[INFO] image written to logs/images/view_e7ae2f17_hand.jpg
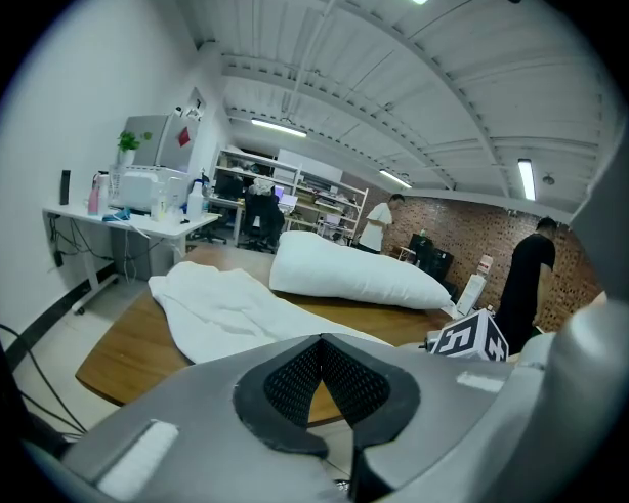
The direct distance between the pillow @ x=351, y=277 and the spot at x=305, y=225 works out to 13 ft.
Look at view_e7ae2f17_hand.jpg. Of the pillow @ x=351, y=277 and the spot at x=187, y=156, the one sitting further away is the spot at x=187, y=156.
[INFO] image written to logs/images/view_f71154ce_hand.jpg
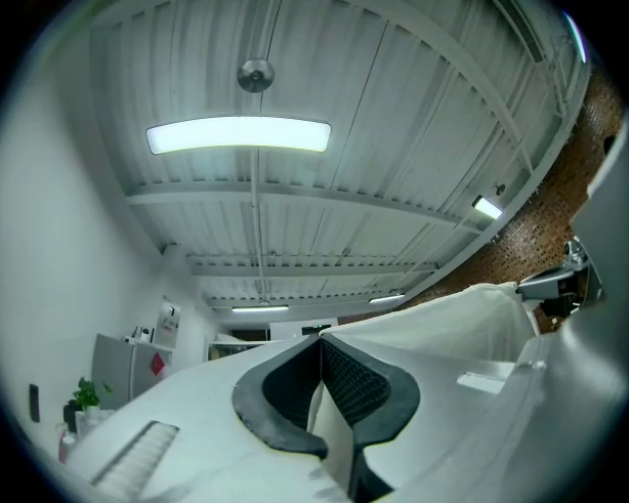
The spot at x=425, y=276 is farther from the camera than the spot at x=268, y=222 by 7 ft.
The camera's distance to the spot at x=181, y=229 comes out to 5 ft.
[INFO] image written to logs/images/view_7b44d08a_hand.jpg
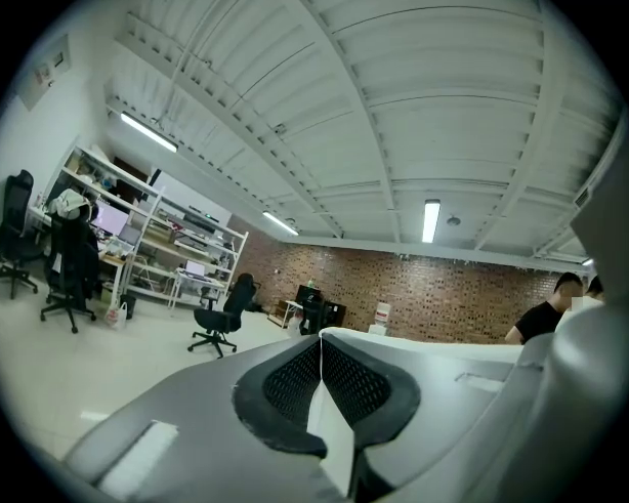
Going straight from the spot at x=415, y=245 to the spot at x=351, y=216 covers 5 ft.
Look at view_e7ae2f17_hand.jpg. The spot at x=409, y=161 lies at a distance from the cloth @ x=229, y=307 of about 14 ft.
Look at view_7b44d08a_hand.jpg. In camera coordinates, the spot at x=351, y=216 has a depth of 10 ft.
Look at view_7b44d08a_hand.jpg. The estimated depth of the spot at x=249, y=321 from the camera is 11 ft.
